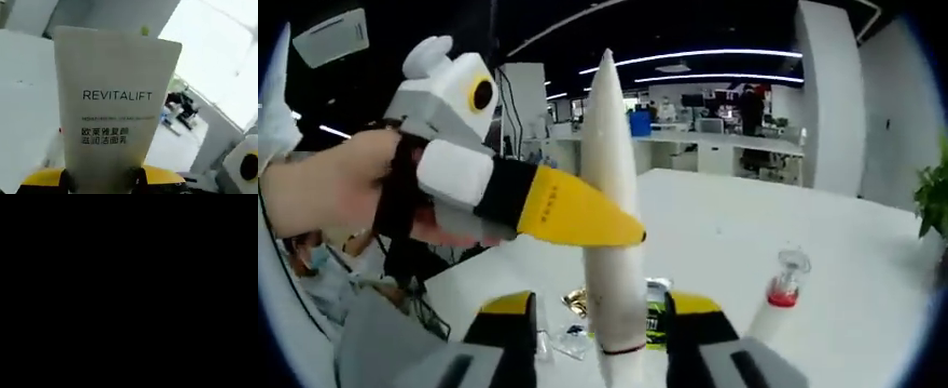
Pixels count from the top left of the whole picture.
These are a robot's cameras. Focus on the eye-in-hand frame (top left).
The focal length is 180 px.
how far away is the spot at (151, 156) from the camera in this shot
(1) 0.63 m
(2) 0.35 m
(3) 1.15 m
(1) 0.63 m

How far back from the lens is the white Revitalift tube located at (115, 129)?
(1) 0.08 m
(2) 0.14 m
(1) 0.08 m

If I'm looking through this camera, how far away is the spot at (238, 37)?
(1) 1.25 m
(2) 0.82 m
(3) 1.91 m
(3) 1.91 m

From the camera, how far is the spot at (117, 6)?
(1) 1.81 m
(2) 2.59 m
(2) 2.59 m

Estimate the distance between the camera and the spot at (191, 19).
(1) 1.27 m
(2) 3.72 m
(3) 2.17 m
(3) 2.17 m

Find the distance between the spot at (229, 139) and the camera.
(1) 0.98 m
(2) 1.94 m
(2) 1.94 m

